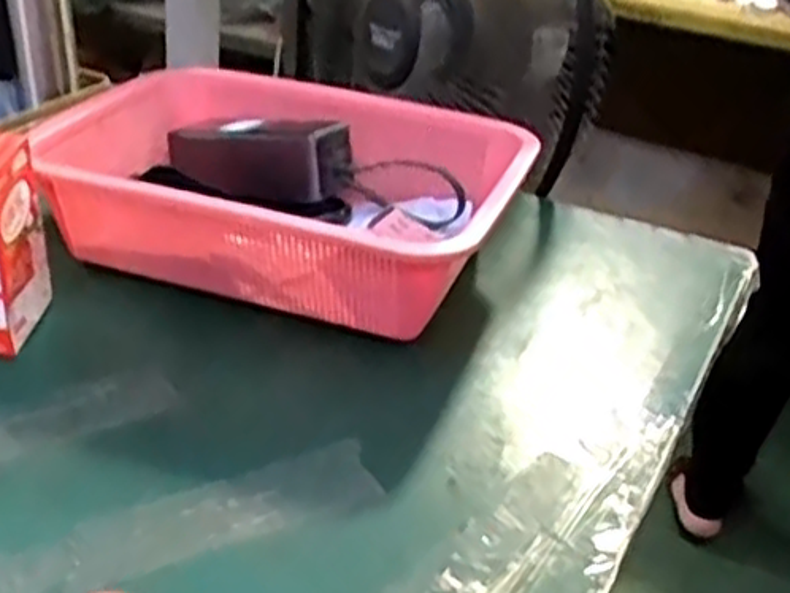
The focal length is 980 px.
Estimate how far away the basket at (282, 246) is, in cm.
64.6
